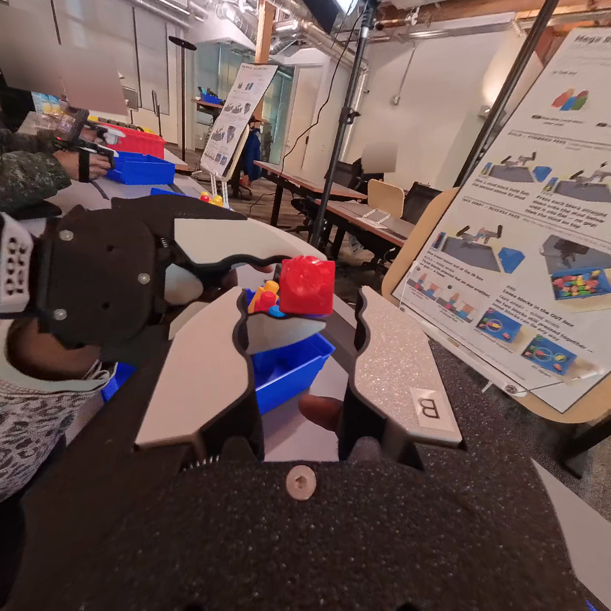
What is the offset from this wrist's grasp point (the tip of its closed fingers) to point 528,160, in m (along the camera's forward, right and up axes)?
(0.222, 0.320, 0.198)

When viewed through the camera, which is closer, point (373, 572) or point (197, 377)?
point (373, 572)

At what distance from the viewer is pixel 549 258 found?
34.1 cm

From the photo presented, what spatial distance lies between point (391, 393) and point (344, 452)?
25.5cm

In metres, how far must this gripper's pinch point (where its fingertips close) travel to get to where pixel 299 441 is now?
0.320

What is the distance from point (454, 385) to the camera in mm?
75

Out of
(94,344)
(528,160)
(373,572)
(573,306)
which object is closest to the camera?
(373,572)

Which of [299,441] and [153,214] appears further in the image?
[299,441]

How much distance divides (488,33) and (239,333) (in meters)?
5.681

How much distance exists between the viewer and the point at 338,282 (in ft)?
8.448

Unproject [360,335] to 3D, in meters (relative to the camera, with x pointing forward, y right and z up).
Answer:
(0.104, 0.022, -0.012)

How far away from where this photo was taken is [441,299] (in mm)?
432

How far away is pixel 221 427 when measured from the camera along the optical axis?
0.216 ft

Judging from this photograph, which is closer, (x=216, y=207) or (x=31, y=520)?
(x=216, y=207)

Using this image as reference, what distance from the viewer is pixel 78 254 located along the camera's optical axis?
13.2 cm

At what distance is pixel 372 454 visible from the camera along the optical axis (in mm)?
58

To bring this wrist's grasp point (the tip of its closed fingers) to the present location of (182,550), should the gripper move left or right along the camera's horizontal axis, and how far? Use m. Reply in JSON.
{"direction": "left", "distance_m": 0.018}

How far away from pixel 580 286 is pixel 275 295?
41.6 centimetres

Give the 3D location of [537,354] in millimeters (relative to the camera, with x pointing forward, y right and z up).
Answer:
(345, 312, -67)

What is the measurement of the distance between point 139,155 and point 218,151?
582 mm

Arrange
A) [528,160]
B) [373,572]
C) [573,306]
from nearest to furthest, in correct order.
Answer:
1. [373,572]
2. [573,306]
3. [528,160]

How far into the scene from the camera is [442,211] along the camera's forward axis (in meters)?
0.442

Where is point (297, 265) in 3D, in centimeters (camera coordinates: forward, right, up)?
(13.1, -0.4, 2.1)

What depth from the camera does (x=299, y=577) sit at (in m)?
0.039

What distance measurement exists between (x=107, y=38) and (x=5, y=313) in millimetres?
7467

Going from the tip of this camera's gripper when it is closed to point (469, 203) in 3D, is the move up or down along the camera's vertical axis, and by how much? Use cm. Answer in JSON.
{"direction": "up", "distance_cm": 15.5}

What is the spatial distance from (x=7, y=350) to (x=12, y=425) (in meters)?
0.071
